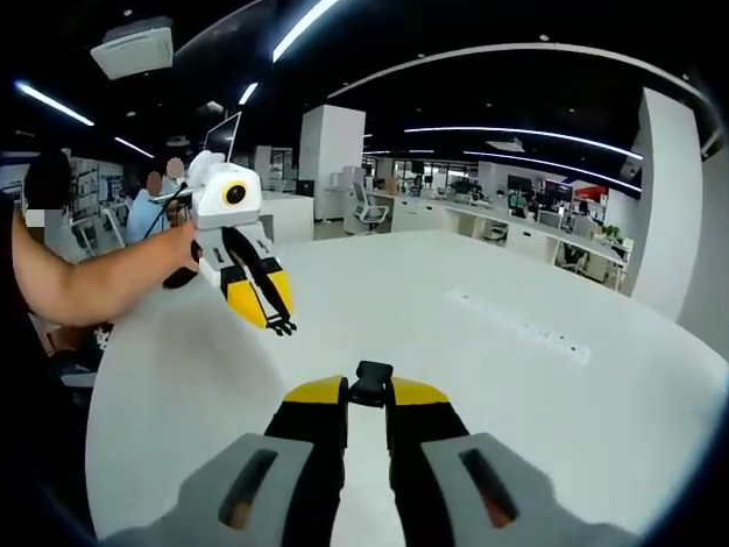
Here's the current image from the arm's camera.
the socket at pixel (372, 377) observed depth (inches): 4.9
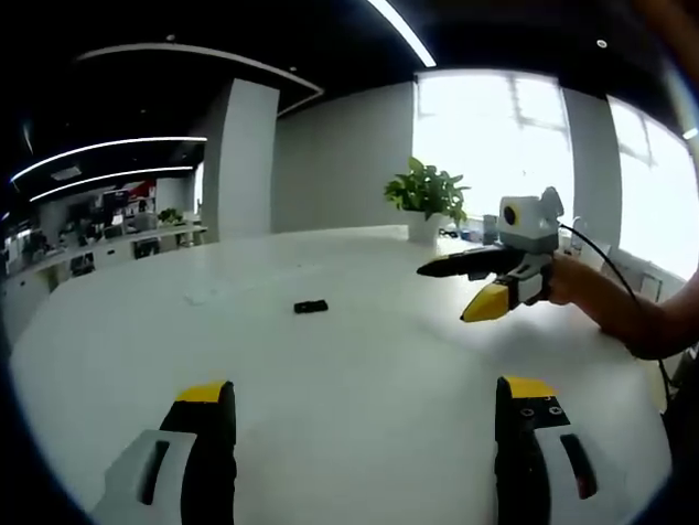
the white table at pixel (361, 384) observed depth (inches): 6.3
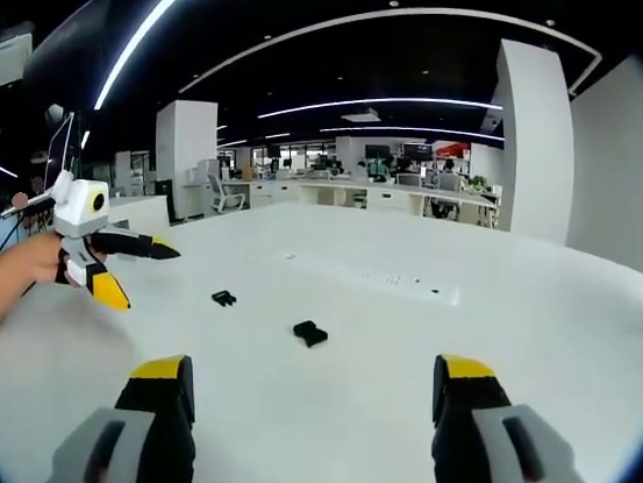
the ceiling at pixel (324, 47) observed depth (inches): 99.1
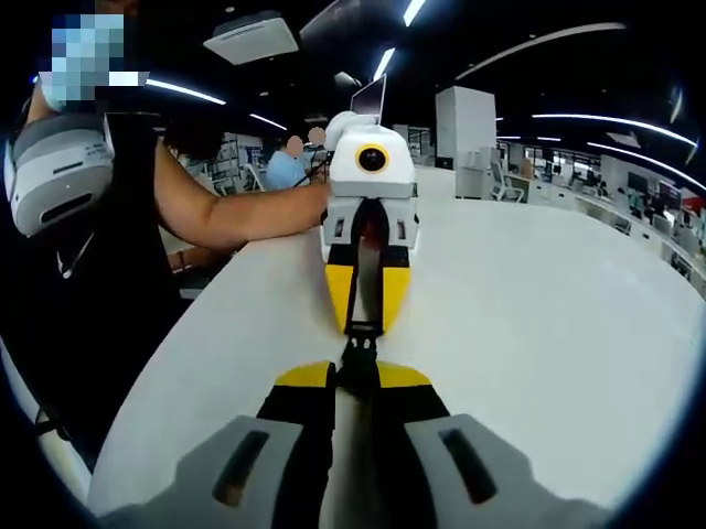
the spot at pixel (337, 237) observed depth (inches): 7.5
